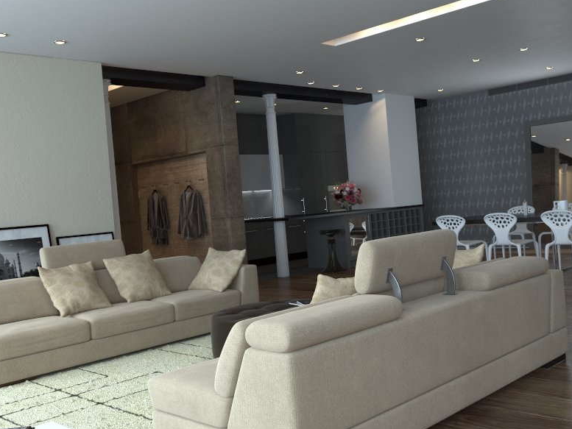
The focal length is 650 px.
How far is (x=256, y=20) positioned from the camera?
6.49m

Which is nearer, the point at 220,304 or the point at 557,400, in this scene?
the point at 557,400

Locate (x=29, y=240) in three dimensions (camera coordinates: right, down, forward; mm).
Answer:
(-2735, 282, 6969)

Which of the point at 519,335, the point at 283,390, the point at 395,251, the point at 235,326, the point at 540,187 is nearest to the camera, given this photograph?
the point at 283,390

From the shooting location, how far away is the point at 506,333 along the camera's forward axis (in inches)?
144

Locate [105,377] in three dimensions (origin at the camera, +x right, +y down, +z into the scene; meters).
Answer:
(-1.29, 1.17, 4.67)

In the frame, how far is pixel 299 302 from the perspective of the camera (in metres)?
5.01

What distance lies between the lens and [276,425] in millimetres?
2533

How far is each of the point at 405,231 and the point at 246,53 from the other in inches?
217

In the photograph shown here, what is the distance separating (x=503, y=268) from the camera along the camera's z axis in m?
3.74

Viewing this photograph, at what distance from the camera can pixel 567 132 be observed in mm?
11260

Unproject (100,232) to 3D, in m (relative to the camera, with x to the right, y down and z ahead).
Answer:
(-2.16, 0.21, 7.59)

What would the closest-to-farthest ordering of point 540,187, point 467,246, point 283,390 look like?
point 283,390, point 467,246, point 540,187

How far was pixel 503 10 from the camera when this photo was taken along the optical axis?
22.4 feet

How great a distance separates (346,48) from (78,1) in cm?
356

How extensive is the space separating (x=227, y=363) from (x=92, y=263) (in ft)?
11.5

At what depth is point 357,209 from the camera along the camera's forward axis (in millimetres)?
12340

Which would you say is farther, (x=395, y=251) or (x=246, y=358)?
(x=395, y=251)

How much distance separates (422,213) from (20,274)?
7827 millimetres

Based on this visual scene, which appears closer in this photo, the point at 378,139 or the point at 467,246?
the point at 467,246

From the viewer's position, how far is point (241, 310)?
5.06 metres

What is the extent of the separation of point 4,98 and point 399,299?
5.47m

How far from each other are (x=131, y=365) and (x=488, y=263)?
2746mm
